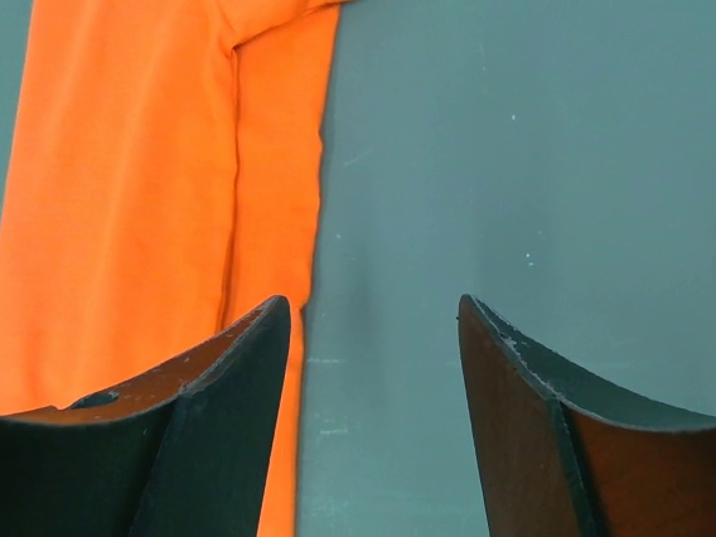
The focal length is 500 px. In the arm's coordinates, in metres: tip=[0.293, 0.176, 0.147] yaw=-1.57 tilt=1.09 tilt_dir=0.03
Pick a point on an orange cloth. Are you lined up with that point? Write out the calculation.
Orange cloth: at (160, 209)
Spot straight below the gripper: (385, 324)
Gap right in the image ≈ -0.129 m
Gap up in the image ≈ 0.063 m
Image right, in the arm's axes = (cos(yaw), sin(yaw)) = (cos(-1.57), sin(-1.57)) = (0.001, -1.000)
Image up, in the arm's axes = (-sin(yaw), cos(yaw)) = (1.000, 0.001)
Move = gap right × image right + gap up × image up = -0.129 × (0.001, -1.000) + 0.063 × (1.000, 0.001) = (0.063, 0.129) m
New position = tip + move = (0.293, 0.176) + (0.063, 0.129) = (0.356, 0.305) m
Length of the move = √(0.063² + 0.129²) = 0.144 m
Lined up (within 0.02 m)? 0.144 ≥ 0.02, so no
